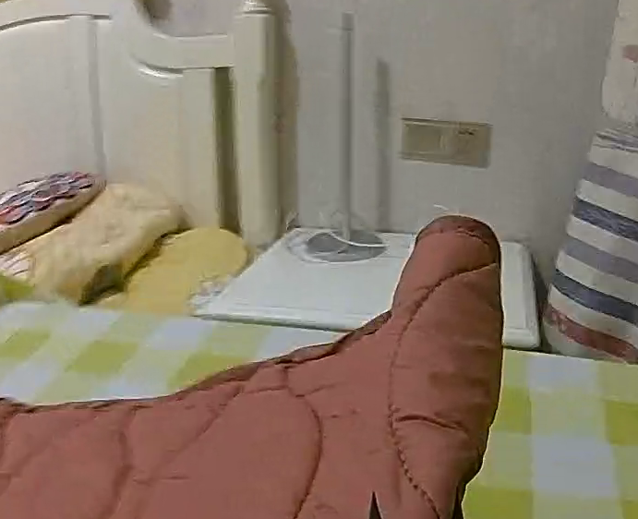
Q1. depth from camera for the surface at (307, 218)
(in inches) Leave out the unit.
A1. 49.8

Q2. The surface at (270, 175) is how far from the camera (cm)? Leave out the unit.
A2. 121.7

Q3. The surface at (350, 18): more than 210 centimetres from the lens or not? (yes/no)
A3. no

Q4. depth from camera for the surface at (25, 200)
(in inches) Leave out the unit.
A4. 41.8

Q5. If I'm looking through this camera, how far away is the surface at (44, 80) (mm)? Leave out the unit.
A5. 1283

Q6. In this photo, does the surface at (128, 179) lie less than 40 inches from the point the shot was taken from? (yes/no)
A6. no

